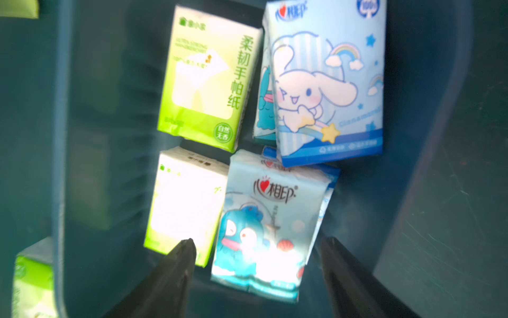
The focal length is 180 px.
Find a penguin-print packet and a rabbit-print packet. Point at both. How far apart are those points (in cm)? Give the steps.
Penguin-print packet: pixel (269, 220), depth ≈ 9.8 cm
Rabbit-print packet: pixel (326, 82), depth ≈ 8.7 cm
Offset in the image plane ≈ 7.2 cm
Depth offset = 9.8 − 8.7 = 1.1 cm
Straight-line distance = √(offset in the image plane² + depth offset²) = √(7.2² + 1.1²) = 7.3 cm
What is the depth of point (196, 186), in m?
0.125
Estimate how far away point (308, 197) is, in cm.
9.5
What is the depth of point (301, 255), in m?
0.100
